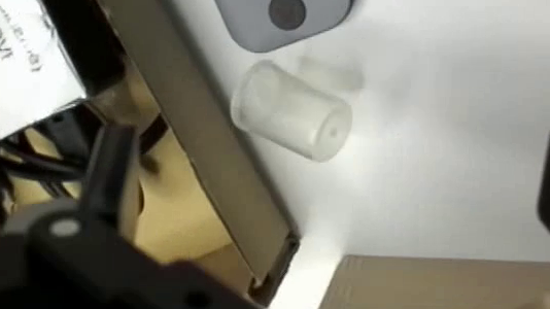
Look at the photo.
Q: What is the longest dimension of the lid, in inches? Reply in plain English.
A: My estimate is 1.7 in.
